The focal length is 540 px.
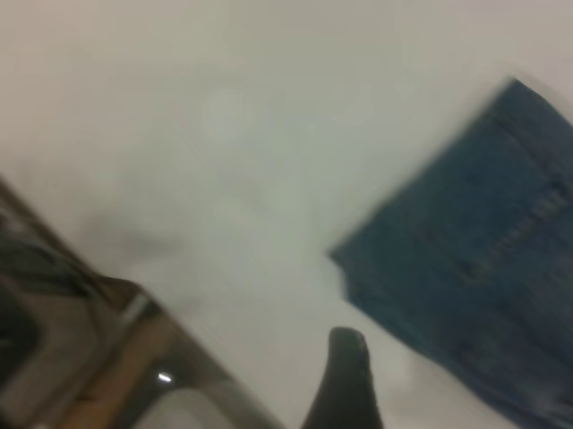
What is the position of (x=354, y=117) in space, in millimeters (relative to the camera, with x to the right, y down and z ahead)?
(73, -102, 543)

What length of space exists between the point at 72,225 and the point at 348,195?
0.310 m

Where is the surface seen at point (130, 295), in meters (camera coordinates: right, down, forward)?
(-0.160, 0.081, 0.580)

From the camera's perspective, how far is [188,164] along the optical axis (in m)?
0.585

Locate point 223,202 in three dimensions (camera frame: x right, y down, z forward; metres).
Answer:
(-0.061, -0.018, 0.569)

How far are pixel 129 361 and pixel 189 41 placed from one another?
1.151ft

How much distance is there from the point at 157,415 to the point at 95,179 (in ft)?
0.863

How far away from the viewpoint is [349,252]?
52.4cm

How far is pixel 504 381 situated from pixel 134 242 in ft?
1.265

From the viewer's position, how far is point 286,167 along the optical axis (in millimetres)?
555

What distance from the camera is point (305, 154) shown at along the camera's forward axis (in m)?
0.552

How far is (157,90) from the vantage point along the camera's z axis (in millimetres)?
607

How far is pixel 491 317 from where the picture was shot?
0.476 m

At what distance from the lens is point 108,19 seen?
63.7cm

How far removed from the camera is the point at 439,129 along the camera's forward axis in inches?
20.47

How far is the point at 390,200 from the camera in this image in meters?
0.521

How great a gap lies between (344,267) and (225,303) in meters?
0.127

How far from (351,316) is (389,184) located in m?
0.132
